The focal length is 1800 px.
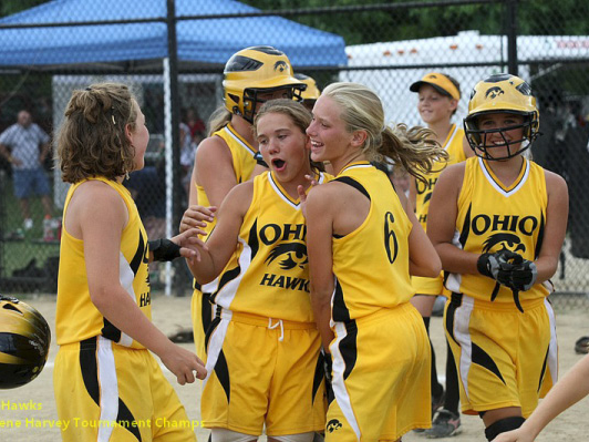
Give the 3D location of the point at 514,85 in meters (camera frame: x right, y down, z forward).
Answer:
(1.09, -0.67, 8.97)

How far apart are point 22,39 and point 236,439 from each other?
1873 centimetres

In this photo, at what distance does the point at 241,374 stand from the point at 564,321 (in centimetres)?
1155

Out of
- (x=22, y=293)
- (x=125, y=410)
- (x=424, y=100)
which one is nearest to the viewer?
(x=125, y=410)

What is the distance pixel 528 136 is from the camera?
29.4ft

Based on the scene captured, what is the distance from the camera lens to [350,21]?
42.3 m

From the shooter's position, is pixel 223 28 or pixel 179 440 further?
pixel 223 28

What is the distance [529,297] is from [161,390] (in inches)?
93.1

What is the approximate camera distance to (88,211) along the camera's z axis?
6.78 meters

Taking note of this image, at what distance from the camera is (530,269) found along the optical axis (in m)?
8.33

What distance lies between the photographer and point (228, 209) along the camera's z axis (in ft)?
26.1

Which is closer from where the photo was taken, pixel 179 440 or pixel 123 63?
pixel 179 440

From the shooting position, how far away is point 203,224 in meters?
7.98

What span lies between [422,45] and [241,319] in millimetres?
21554

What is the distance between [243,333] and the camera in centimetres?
790

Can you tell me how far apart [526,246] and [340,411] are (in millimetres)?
1963

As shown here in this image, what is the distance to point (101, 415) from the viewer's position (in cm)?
688

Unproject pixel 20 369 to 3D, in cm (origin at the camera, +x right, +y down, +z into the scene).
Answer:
(-101, 55, 666)

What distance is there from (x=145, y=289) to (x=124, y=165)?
21.5 inches

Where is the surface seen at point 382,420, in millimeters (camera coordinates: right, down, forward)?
(355, 805, 7283)

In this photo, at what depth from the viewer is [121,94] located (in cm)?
721

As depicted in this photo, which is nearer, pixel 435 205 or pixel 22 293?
pixel 435 205

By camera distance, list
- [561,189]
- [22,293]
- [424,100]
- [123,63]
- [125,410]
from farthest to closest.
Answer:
[123,63]
[22,293]
[424,100]
[561,189]
[125,410]
